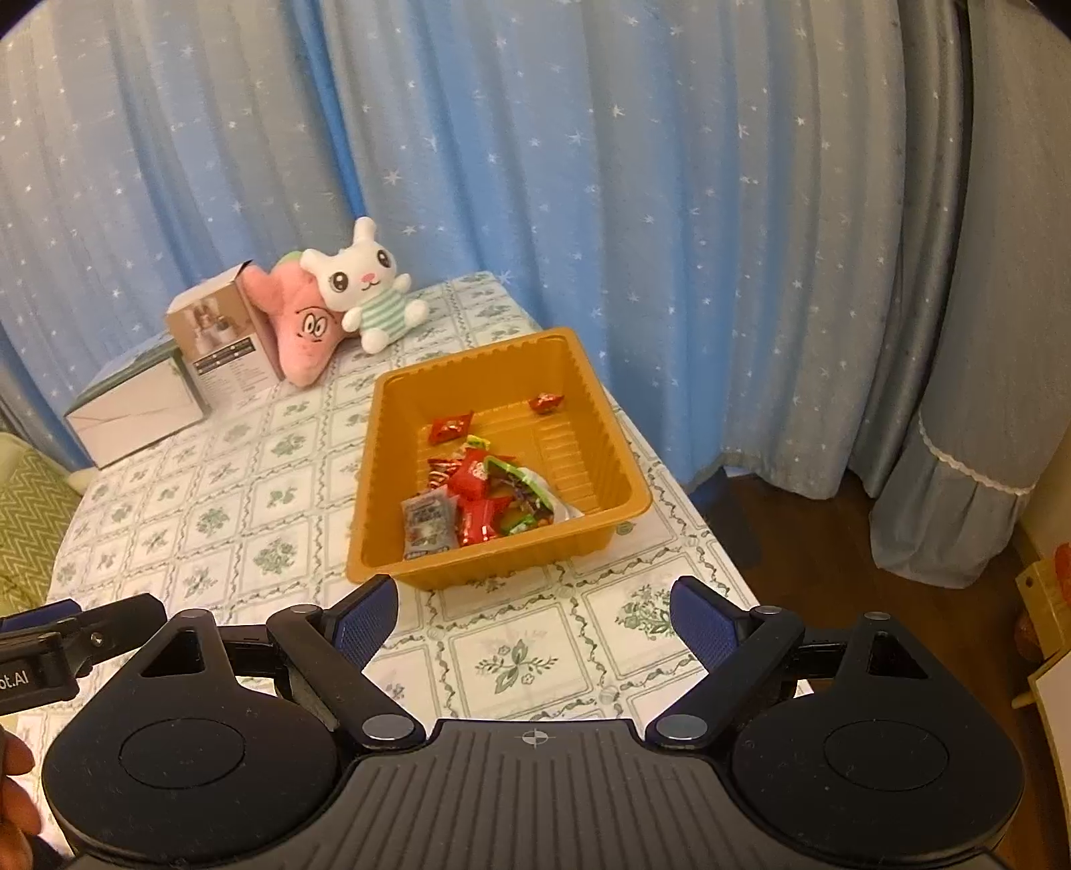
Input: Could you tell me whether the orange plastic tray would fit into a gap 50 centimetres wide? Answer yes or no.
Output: Yes
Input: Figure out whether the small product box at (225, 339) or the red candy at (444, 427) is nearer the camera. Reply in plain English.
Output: Pretty sure it's the red candy.
